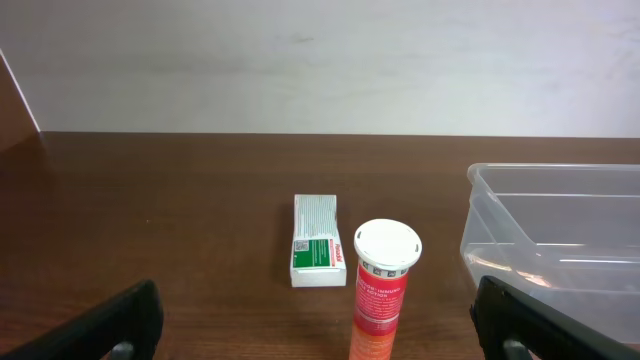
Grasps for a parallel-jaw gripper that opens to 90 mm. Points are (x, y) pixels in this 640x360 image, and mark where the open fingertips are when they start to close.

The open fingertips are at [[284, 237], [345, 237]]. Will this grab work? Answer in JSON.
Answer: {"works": true}

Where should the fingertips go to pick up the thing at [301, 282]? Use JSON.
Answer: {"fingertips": [[284, 243], [346, 241]]}

